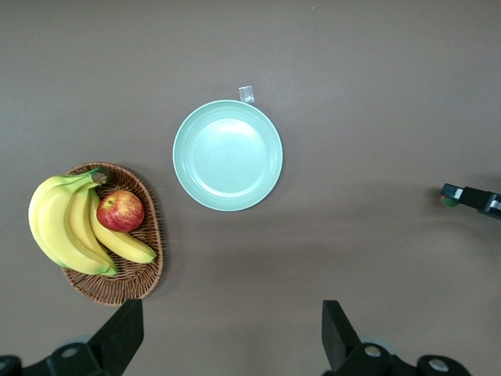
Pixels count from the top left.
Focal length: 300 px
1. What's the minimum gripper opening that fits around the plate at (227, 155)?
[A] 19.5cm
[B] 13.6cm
A
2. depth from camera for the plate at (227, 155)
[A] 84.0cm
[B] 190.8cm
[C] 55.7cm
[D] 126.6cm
C
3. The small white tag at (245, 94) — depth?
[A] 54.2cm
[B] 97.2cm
A
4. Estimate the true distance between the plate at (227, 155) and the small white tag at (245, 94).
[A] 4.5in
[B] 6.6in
A
